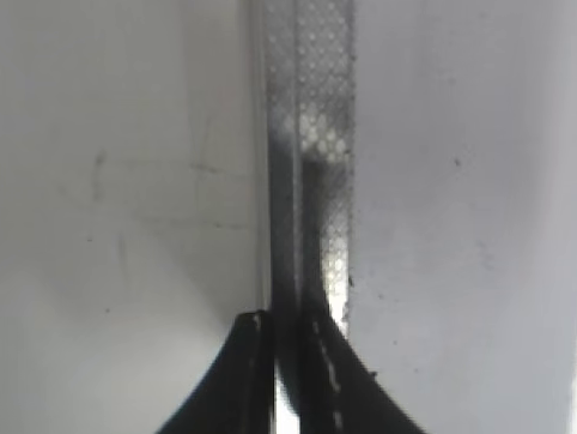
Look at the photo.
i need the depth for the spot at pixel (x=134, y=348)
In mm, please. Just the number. 123
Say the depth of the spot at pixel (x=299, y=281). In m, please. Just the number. 0.114
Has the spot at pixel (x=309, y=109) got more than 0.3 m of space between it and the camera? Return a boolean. False
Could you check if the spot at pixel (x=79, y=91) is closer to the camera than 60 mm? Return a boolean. False
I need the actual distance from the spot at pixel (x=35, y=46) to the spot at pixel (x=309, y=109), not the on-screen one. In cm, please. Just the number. 4.9
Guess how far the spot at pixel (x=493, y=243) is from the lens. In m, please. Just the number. 0.120
